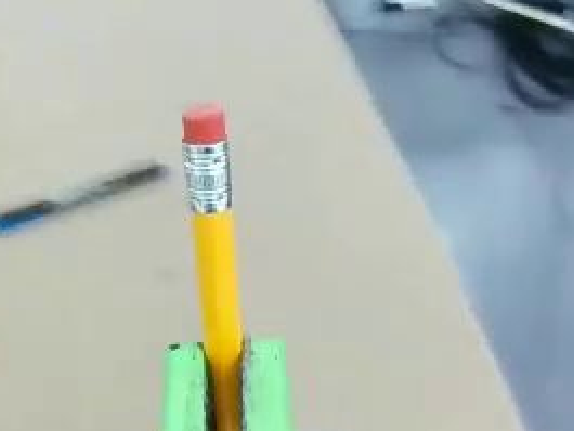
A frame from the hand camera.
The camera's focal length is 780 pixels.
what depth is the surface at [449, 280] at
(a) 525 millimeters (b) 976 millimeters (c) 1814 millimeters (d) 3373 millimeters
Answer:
(a) 525 millimeters
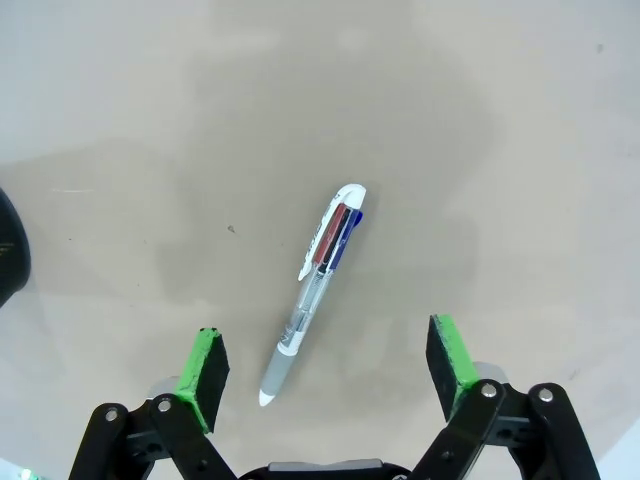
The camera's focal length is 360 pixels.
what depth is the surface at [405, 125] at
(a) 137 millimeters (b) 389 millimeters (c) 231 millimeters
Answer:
(a) 137 millimeters
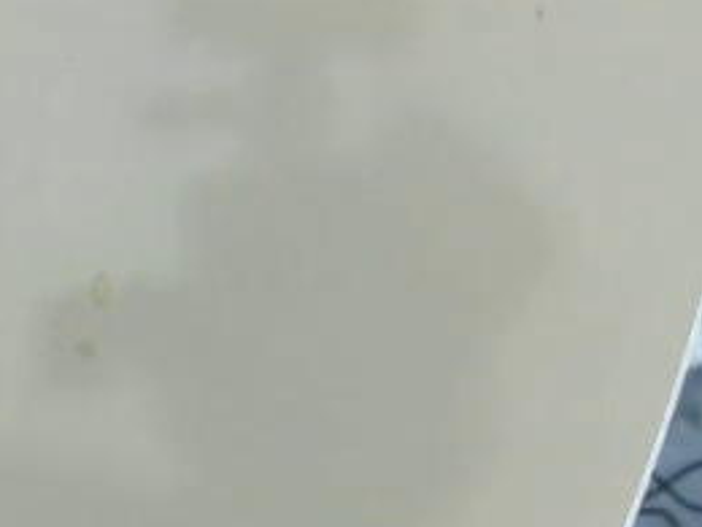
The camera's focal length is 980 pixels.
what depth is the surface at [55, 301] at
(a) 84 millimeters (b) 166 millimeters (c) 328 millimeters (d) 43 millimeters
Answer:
(c) 328 millimeters
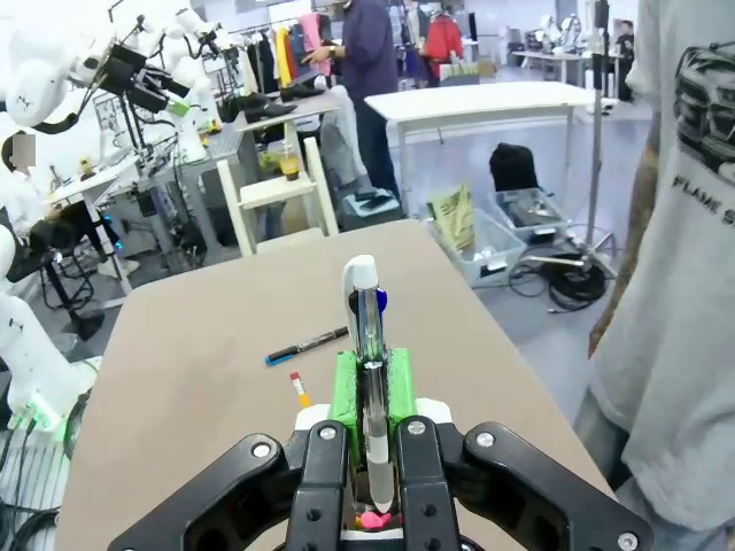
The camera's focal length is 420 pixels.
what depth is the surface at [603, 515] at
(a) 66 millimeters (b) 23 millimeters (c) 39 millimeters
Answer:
(a) 66 millimeters
